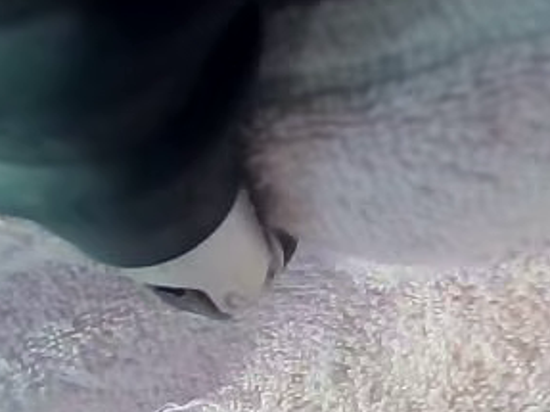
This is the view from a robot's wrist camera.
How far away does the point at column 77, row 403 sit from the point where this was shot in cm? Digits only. 10.8
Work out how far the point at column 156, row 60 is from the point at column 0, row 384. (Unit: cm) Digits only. 7.5
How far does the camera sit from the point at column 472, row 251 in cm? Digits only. 9.9
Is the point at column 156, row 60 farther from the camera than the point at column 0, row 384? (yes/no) no
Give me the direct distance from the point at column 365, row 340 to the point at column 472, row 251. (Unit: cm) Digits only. 2.5
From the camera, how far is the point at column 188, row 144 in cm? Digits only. 7.4
